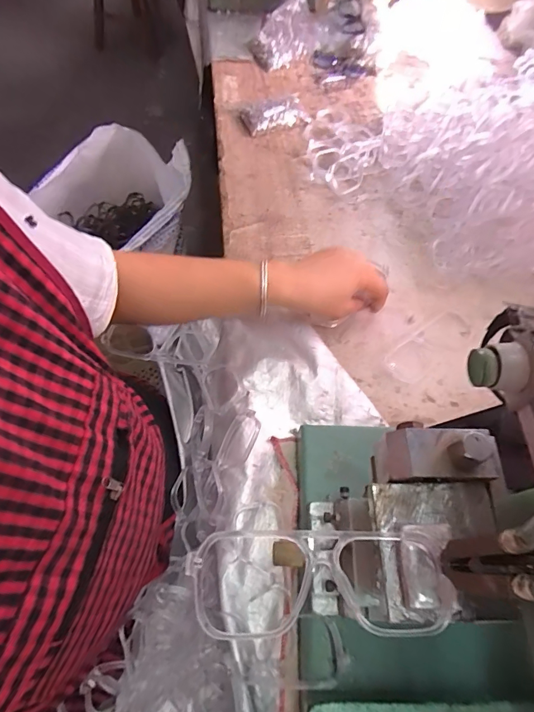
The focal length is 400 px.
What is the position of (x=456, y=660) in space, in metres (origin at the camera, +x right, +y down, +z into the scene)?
(0.161, 0.258, 0.339)

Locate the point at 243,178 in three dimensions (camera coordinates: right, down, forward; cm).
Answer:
(-4.0, -29.9, 67.5)

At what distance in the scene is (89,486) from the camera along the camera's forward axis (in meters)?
0.275

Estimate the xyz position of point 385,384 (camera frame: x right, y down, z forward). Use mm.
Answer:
(146, 35, 494)

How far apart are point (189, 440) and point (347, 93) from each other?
717 mm

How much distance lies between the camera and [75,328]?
0.300 m

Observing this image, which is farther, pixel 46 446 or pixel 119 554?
pixel 119 554

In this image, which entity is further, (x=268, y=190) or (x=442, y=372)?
(x=268, y=190)

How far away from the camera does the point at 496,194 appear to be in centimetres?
55.0

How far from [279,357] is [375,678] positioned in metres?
0.319

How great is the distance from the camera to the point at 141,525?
13.63 inches

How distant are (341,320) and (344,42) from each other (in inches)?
25.86

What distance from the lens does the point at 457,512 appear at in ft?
0.811

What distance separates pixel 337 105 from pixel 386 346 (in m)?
0.515

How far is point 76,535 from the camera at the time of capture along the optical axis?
26.0 centimetres

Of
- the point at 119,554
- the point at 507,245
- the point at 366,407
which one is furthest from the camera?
the point at 507,245

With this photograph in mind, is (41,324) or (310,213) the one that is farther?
(310,213)

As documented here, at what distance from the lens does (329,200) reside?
65.0 cm

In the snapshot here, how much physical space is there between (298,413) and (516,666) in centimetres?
28.9

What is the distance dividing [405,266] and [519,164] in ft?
0.672

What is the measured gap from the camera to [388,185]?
2.167ft

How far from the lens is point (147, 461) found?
36.1 cm

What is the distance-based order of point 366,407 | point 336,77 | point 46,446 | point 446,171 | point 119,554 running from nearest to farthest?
point 46,446, point 119,554, point 366,407, point 446,171, point 336,77
